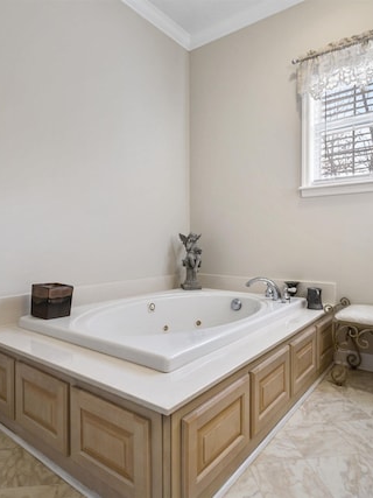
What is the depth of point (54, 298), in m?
1.820
